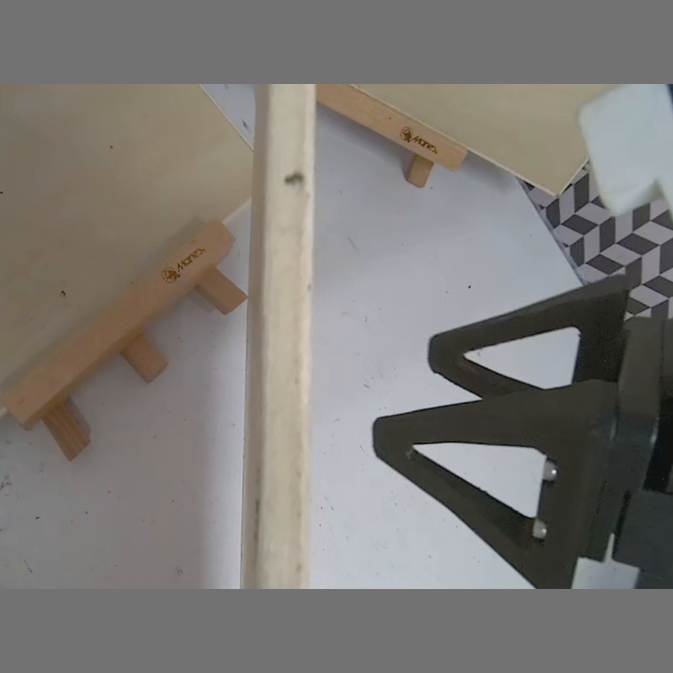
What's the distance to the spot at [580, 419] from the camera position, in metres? approximately 0.180 m
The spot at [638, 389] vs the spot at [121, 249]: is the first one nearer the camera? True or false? true
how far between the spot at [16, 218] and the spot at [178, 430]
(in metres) approximately 0.188 m
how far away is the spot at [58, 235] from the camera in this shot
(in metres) approximately 0.387 m
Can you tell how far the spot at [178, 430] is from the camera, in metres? approximately 0.421 m
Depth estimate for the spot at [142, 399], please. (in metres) approximately 0.416 m
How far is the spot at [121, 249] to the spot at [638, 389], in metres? approximately 0.335 m
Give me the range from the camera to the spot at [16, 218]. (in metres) approximately 0.378 m
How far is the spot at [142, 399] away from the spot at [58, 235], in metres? approximately 0.129 m
